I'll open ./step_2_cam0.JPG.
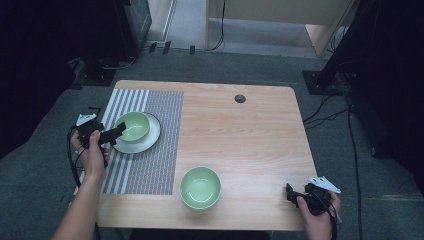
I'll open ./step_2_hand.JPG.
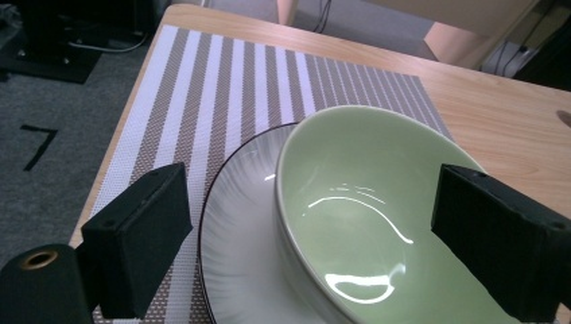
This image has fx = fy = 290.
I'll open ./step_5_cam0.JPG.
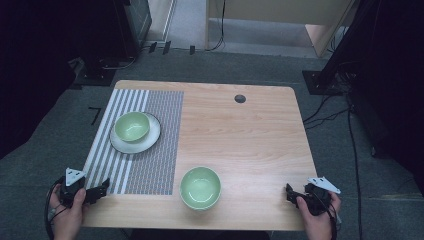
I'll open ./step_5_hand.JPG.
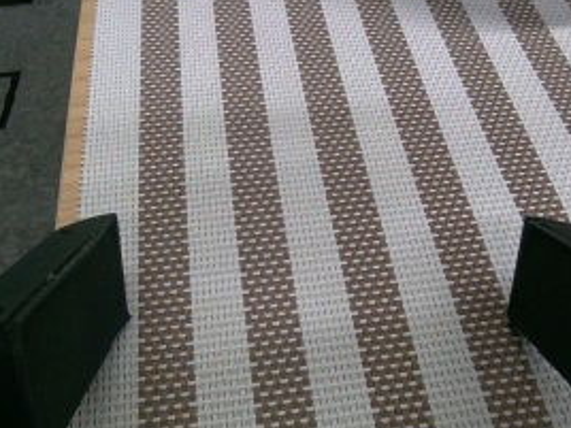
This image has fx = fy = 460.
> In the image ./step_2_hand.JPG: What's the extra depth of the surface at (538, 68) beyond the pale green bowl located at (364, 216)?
roughly 107.8 centimeters
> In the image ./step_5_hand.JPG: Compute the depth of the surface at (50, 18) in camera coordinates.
roughly 108.5 centimeters
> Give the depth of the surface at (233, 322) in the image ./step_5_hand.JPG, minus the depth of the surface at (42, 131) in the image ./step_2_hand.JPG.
-80.6 centimeters
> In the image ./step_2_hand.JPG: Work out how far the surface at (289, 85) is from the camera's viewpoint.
roughly 28.2 centimeters
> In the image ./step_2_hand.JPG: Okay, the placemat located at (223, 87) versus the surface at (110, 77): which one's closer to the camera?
the placemat located at (223, 87)
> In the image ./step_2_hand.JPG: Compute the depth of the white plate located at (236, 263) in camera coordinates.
roughly 15.4 centimeters
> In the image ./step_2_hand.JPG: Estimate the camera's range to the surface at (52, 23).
roughly 101.5 centimeters
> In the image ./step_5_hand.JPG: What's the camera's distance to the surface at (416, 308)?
roughly 10.0 centimeters
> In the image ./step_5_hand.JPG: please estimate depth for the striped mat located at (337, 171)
roughly 11.6 centimeters
